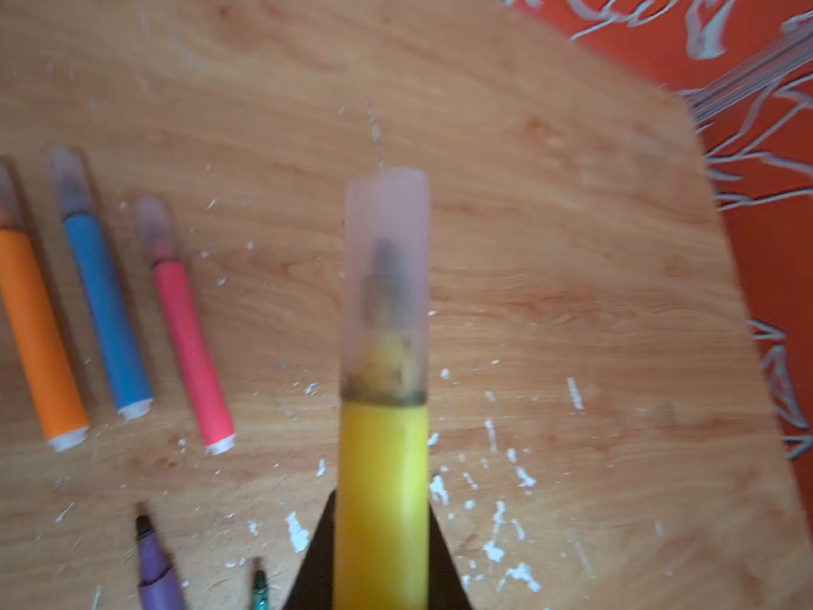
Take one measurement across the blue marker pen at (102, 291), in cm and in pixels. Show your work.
Physical size ≈ 13.7 cm
Opposite edges: (62, 147), (138, 416)
Size in pixels = √((138 − 62)² + (416 − 147)²) = 280 px
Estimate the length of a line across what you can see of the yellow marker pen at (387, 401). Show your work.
Physical size ≈ 1.3 cm
Opposite edges: (341, 400), (426, 402)
Size in pixels = √((426 − 341)² + (402 − 400)²) = 85 px
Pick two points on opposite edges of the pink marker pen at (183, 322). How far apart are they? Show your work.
Physical size ≈ 14.1 cm
Opposite edges: (144, 195), (224, 451)
Size in pixels = √((224 − 144)² + (451 − 195)²) = 268 px
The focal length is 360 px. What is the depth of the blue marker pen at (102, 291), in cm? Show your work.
Depth = focal length × physical size ÷ size in pixels = 360 × 13.7 ÷ 280 = 17.6 cm
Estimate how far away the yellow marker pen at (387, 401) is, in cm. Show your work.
Depth = focal length × physical size ÷ size in pixels = 360 × 1.3 ÷ 85 = 5.5 cm
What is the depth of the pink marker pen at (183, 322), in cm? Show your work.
Depth = focal length × physical size ÷ size in pixels = 360 × 14.1 ÷ 268 = 18.9 cm
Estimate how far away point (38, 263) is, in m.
0.179
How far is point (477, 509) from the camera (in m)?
0.250
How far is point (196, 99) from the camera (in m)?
0.233
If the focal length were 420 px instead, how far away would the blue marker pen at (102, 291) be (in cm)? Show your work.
Depth = focal length × physical size ÷ size in pixels = 420 × 13.7 ÷ 280 = 20.6 cm
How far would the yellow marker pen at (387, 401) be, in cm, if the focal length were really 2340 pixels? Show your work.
Depth = focal length × physical size ÷ size in pixels = 2340 × 1.3 ÷ 85 = 35.8 cm
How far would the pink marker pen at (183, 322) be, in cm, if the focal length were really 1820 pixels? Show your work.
Depth = focal length × physical size ÷ size in pixels = 1820 × 14.1 ÷ 268 = 95.8 cm
